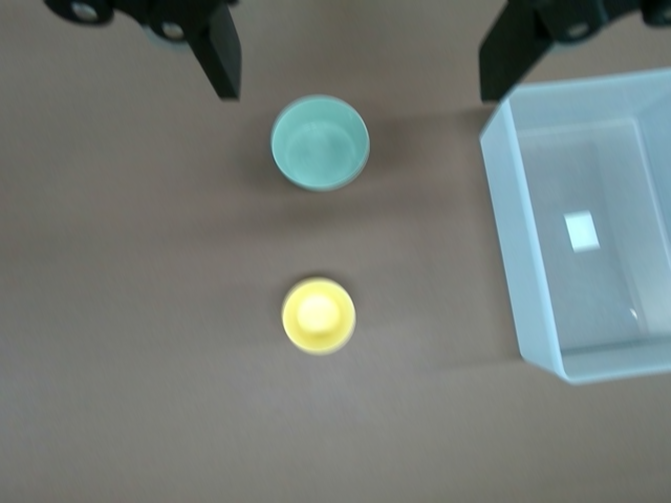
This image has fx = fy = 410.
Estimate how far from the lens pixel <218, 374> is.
Approx. 50cm
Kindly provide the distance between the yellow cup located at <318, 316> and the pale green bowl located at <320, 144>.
Approx. 23cm
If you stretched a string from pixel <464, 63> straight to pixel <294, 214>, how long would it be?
Approx. 32cm
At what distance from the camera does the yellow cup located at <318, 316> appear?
Approx. 51cm
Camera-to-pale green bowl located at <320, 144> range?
Approx. 55cm
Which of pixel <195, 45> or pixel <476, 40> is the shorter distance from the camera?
Pixel <195, 45>
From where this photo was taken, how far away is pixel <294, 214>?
Approx. 53cm
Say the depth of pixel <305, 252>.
Approx. 52cm
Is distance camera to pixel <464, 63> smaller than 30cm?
No
